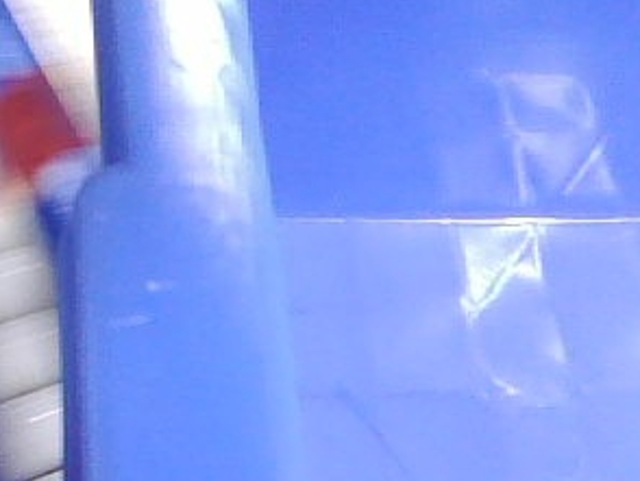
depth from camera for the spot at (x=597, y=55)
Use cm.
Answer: Roughly 28.2 cm.
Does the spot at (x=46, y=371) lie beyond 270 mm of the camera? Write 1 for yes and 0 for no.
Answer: 1
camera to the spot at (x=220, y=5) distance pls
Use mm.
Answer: About 113 mm.
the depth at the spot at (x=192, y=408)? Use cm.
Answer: Around 9.9 cm.
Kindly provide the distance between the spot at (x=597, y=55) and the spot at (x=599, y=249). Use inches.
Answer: About 3.2 in apart.
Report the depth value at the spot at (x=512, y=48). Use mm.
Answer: Somewhere near 283 mm.
